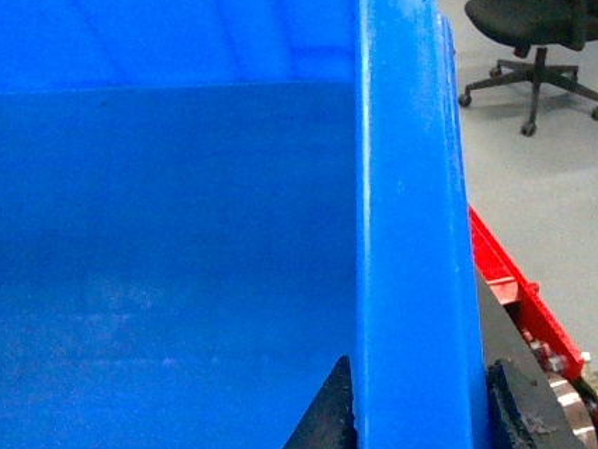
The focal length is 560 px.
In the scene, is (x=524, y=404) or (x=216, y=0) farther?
(x=216, y=0)

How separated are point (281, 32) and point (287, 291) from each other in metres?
0.118

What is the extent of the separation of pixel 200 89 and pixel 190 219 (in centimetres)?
7.1

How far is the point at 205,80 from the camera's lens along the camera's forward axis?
29.9cm

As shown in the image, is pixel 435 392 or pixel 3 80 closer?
pixel 435 392

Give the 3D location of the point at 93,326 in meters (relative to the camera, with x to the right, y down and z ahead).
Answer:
(-0.091, 0.046, 0.263)

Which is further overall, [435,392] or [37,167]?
[37,167]

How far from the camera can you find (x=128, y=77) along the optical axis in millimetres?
305

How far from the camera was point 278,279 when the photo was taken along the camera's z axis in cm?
26.0

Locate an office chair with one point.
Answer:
(557,6)

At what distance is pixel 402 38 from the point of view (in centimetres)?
10.3

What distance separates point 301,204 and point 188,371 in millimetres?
91

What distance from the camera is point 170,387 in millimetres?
245

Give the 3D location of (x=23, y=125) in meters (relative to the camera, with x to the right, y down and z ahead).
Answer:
(-0.143, -0.052, 0.314)

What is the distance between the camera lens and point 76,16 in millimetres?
270

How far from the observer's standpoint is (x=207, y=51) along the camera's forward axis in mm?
281

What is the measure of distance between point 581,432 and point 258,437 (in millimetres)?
310

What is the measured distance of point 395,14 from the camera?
107 millimetres
